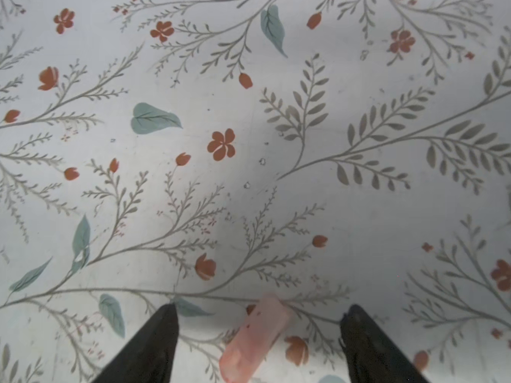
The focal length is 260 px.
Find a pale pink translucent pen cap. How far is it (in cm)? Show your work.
Location: (245, 352)
Endpoints: (238, 331), (268, 351)
Size in the image = sqrt((268 - 238)^2 + (351 - 331)^2) = 36 px
Physical size ≈ 1.6 cm
Depth = focal length * physical size / size in the image = 260 * 1.6 / 36 = 11.6 cm
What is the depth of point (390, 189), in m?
0.123
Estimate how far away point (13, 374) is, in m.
0.135
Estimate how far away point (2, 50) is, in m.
0.176
